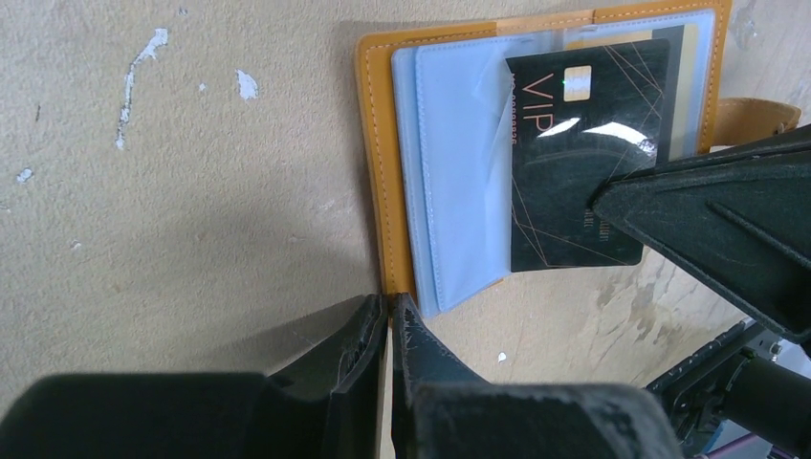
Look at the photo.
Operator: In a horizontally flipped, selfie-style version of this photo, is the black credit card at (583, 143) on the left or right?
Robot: Left
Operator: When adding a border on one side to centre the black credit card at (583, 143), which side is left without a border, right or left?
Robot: Left
